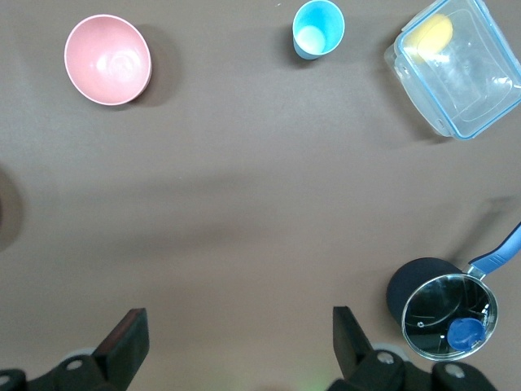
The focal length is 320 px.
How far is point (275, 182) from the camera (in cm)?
58.7
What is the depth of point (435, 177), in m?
0.589
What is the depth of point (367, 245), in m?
0.615
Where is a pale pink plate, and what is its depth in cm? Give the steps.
Pixel: (107, 53)
Edges: (64, 59), (151, 59)
Size in pixels = 151 - 64 = 87 px
True size: about 13.6 cm
Distance = focal length * true size / size in pixels = 320 * 13.6 / 87 = 50.0 cm
